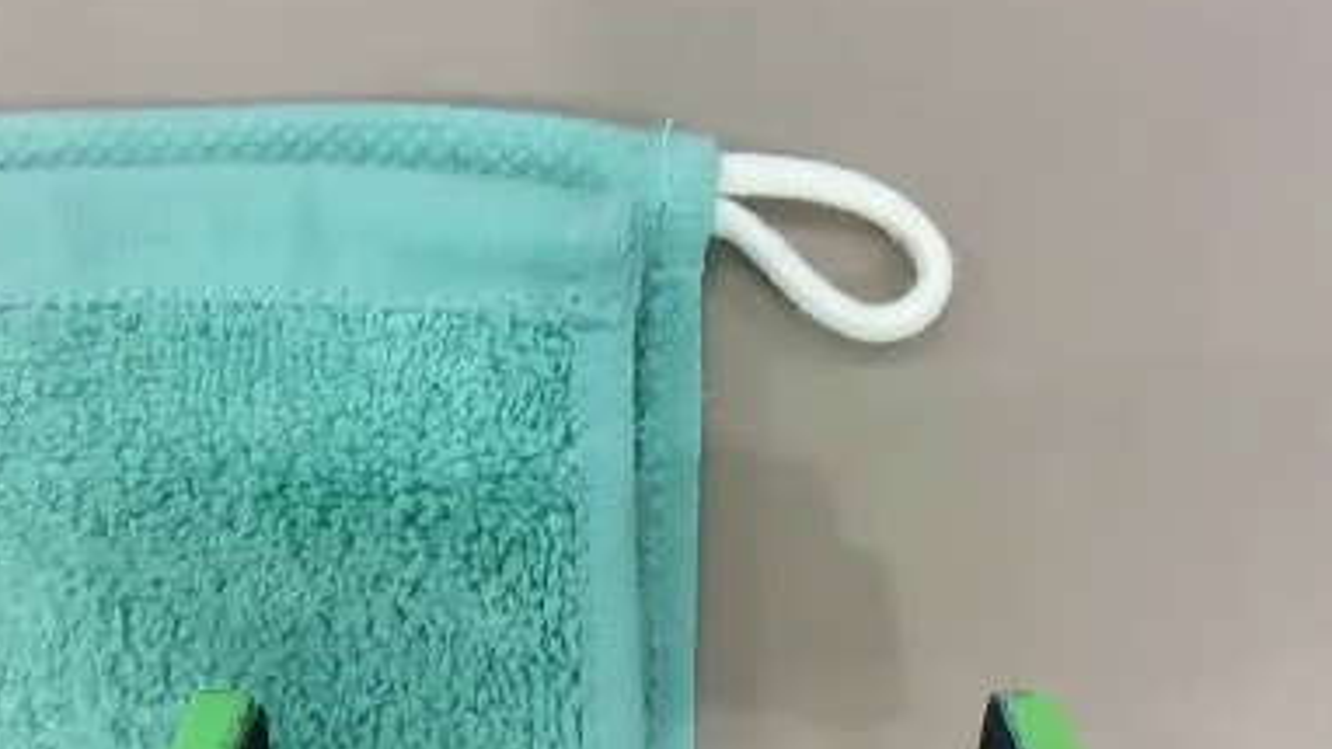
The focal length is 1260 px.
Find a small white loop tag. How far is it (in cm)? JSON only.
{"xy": [747, 175], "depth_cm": 15.0}
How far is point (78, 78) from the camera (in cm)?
15.0
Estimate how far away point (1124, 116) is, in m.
0.15
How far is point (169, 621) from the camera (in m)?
0.16
